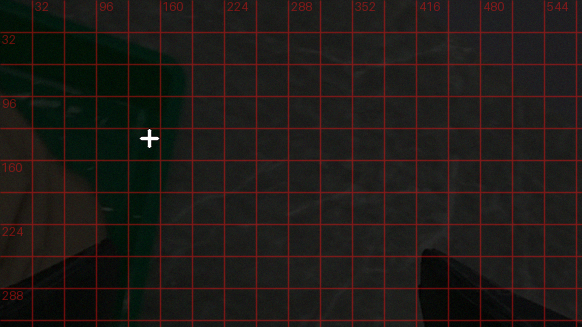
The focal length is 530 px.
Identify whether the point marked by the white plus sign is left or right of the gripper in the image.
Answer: left
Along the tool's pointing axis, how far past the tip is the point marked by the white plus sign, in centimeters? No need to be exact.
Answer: 19 centimeters
